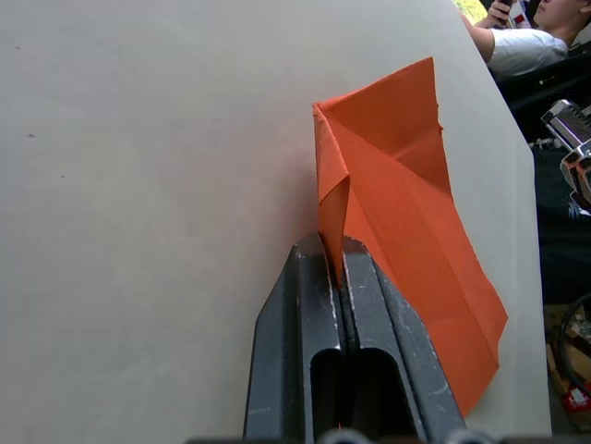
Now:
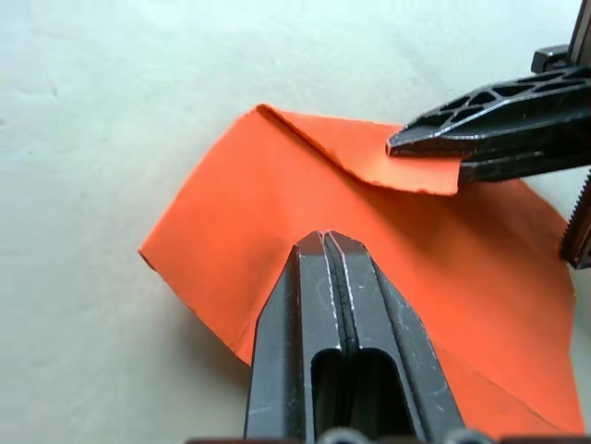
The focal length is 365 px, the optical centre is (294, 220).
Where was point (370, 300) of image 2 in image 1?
on the gripper
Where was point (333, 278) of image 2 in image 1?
on the gripper
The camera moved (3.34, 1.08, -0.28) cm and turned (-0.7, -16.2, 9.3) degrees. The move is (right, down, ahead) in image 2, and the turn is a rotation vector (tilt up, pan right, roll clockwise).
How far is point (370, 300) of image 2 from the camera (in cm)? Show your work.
In image 1: it moves with the camera, so can't triangulate
Estimated depth ≈ 6.6 cm
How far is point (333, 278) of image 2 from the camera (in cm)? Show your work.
In image 1: it moves with the camera, so can't triangulate
Estimated depth ≈ 7.0 cm
